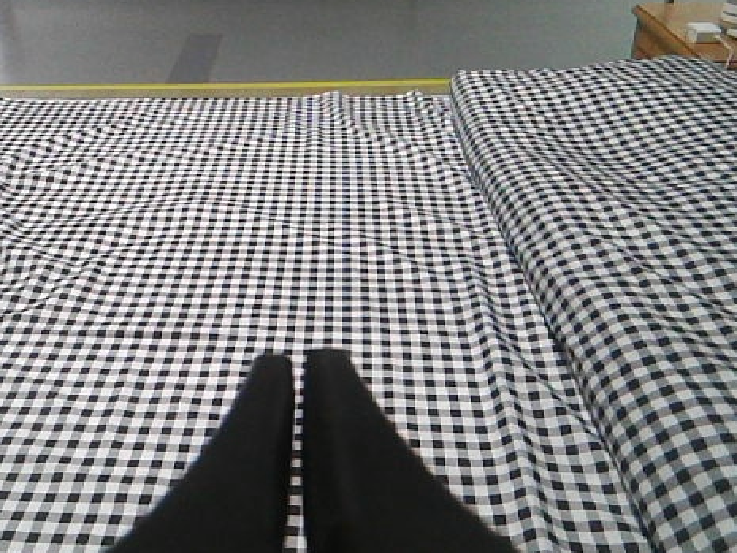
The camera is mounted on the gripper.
The point at (x=439, y=203) to the point at (x=652, y=140), how far in mm? No need to be exact. Answer in JSON.

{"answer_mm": 304}

Under 1500 millimetres from the camera, the orange-brown bedside table at (x=668, y=19)? Answer in JSON.

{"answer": false}

How far is the point at (x=439, y=203) from where the picture was taken in mm? No need to be exact. Answer in JSON.

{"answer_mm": 1106}

So how far is the point at (x=86, y=163) from the point at (x=18, y=330) in mm? No need to be exact. Answer in JSON.

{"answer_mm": 425}

Of the point at (x=417, y=24) and the point at (x=86, y=163), which sits deeper in the scene? Answer in JSON.

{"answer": "point at (x=417, y=24)"}

The orange-brown bedside table at (x=668, y=19) from the point at (x=417, y=24), distance in mm? No need to be exact. Answer in JSON.

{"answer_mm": 1770}

For my depth test, please say which of the point at (x=658, y=92) and the point at (x=65, y=216) is the farther object. Answer in JSON.

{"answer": "point at (x=658, y=92)"}

Farther one, the point at (x=18, y=330) or the point at (x=652, y=140)? Answer in JSON.

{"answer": "point at (x=652, y=140)"}

